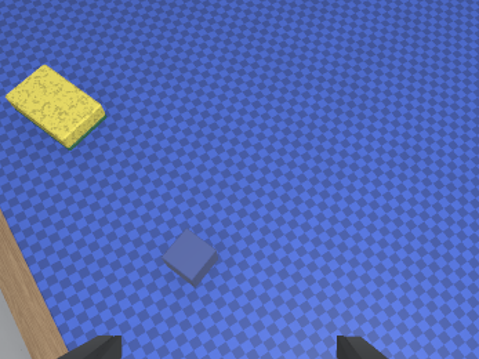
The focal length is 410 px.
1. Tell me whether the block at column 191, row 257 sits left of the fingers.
yes
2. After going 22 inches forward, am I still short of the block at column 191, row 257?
no
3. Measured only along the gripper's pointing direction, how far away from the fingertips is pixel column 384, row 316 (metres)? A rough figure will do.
About 0.32 metres, forward only.
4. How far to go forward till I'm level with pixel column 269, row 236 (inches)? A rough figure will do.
14 inches in the pointing direction.
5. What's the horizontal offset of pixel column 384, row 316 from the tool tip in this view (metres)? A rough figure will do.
Just about 0.15 metres to the right.
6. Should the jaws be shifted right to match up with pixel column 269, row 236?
yes
